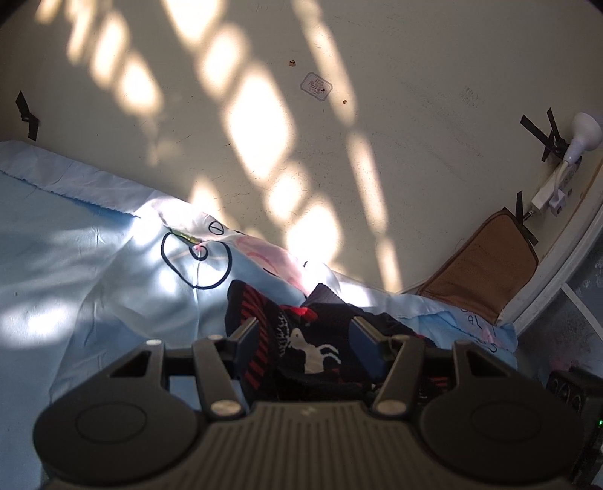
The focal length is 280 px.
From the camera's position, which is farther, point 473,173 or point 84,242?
point 473,173

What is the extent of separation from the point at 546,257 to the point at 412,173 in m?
0.554

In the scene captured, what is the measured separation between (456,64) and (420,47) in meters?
0.061

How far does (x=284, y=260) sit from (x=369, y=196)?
146mm

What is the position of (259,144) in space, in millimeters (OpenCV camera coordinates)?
(-56, -132, 303)

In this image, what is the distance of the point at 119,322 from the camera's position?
15.2 centimetres

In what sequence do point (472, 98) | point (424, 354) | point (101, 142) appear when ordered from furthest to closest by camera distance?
1. point (472, 98)
2. point (101, 142)
3. point (424, 354)

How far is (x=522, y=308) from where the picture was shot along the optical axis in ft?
2.000

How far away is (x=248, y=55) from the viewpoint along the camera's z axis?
0.776 feet

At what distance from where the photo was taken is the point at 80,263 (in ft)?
0.558

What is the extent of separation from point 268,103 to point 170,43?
137 mm

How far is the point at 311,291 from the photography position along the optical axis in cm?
30.1

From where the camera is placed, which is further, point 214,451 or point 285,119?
point 285,119

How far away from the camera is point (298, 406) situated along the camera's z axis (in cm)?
6.0

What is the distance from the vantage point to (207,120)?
0.895 ft

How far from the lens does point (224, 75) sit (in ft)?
0.806

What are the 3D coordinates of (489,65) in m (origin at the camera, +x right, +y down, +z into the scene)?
(0.262, -0.277, 0.266)

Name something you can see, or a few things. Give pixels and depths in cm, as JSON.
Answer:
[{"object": "light blue sheet", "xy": [75, 264], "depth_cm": 16.6}, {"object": "sunlit wall", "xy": [377, 150], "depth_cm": 33.2}]
